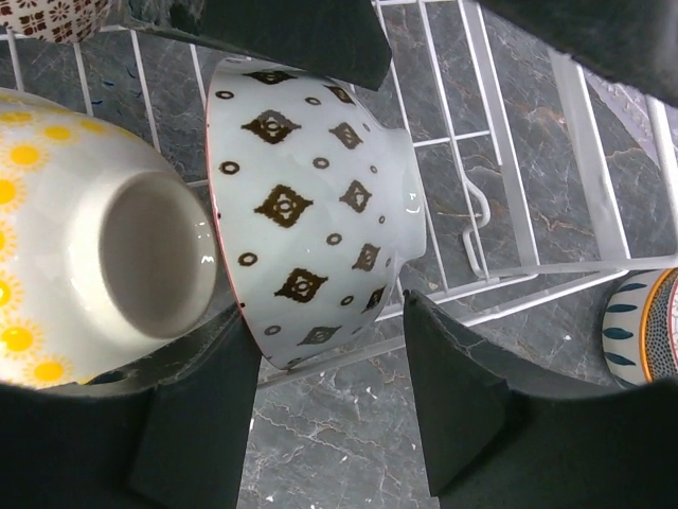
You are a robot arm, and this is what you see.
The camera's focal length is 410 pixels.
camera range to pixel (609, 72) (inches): 2.0
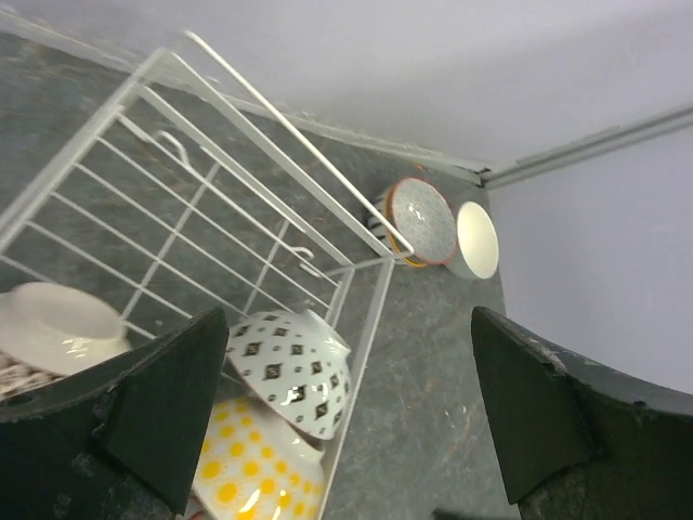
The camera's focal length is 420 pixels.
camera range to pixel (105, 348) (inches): 8.3
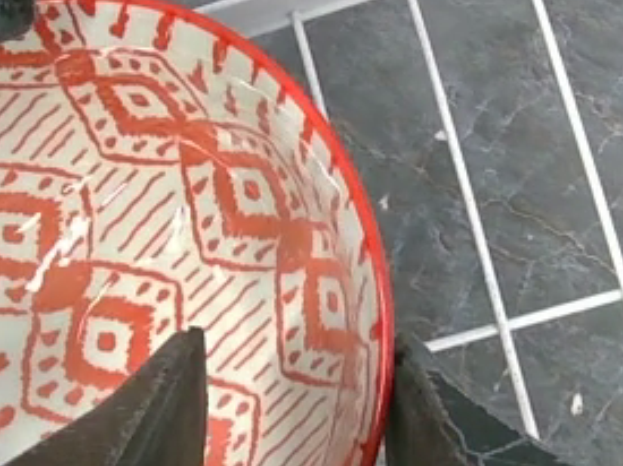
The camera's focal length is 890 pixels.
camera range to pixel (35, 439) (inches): 7.1
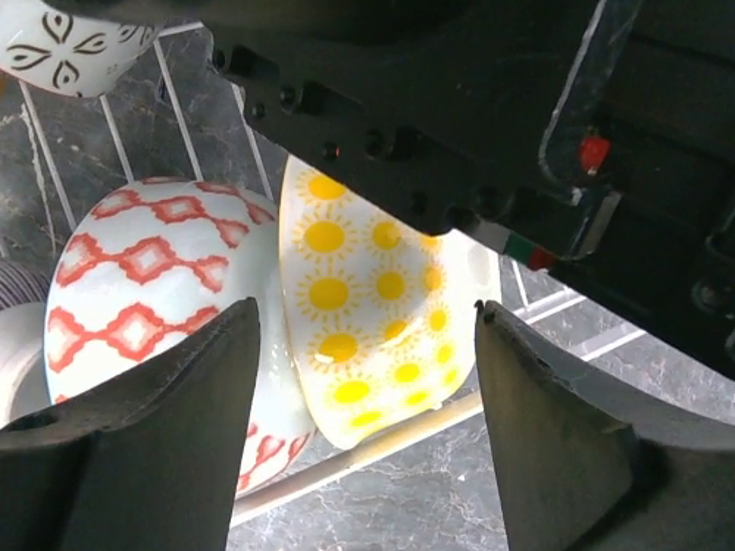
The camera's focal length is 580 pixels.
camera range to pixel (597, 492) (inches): 2.8
